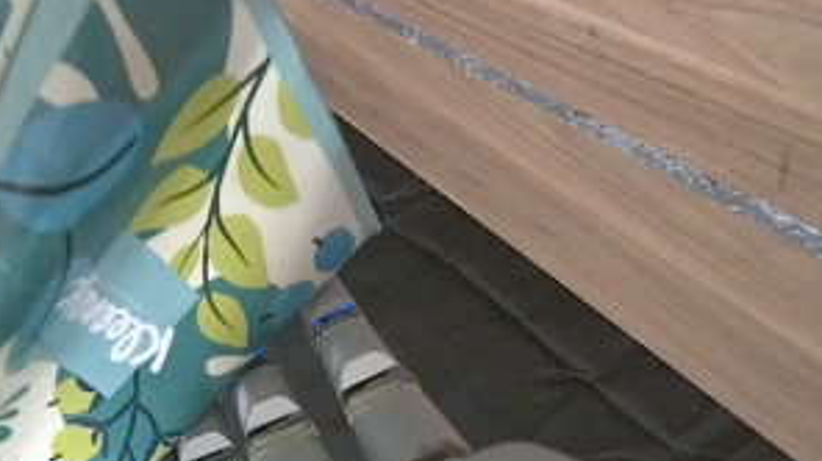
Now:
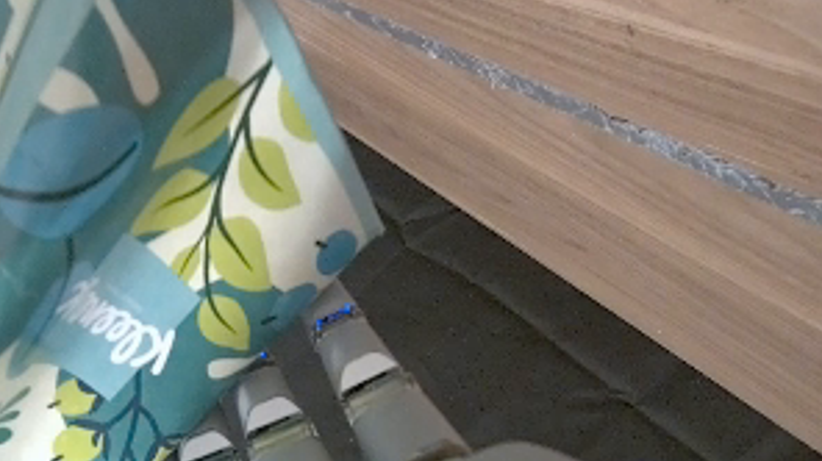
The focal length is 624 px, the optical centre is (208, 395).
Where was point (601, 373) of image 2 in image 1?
[563, 353]
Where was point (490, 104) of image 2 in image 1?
[466, 92]
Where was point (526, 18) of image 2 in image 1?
[500, 13]
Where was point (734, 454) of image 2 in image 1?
[680, 430]
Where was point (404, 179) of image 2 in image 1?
[384, 159]
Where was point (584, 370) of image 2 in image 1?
[548, 350]
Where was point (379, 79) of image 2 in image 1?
[362, 60]
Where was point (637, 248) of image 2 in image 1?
[598, 235]
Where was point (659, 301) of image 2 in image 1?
[617, 286]
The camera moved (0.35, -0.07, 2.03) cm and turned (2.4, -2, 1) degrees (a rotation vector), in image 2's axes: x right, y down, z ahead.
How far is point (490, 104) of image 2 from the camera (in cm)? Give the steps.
Match in image 1: (466, 92)
Lens distortion: small, but non-square pixels can throw off triangulation
Estimated depth ≈ 44.3 cm
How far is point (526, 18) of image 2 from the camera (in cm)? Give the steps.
Match in image 1: (500, 13)
Lens distortion: small, but non-square pixels can throw off triangulation
Estimated depth ≈ 33.7 cm
